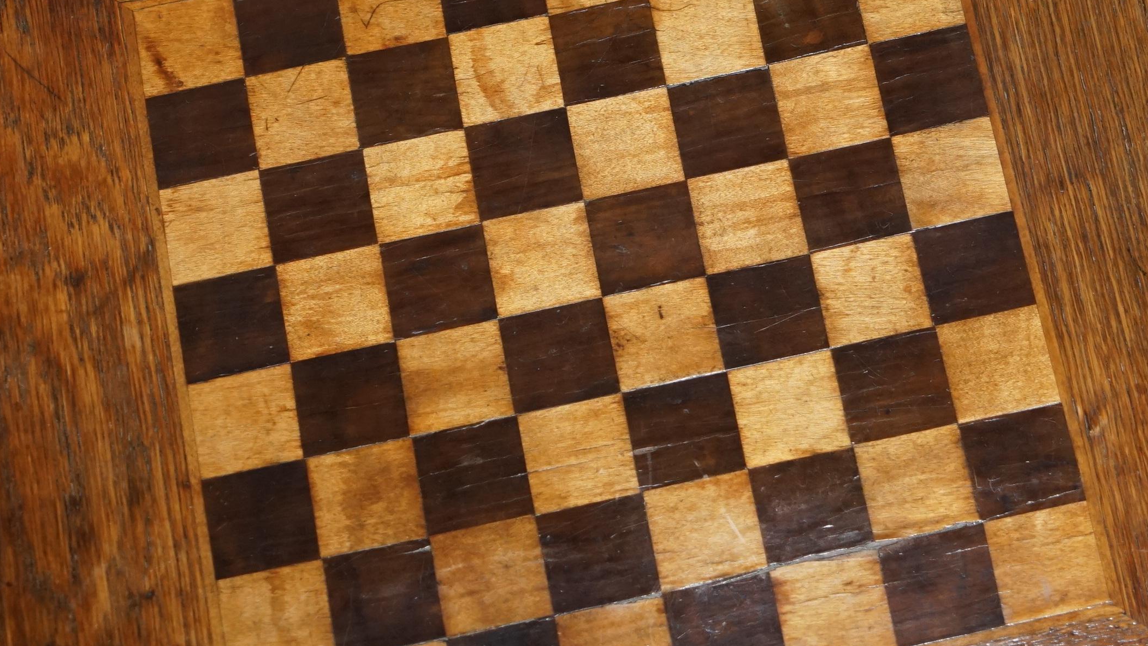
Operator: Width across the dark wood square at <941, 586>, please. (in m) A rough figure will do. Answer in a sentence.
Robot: It's about 0.04 meters across.
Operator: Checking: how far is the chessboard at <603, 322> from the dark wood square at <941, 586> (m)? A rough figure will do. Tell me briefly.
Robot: About 0.17 meters, straight-line.
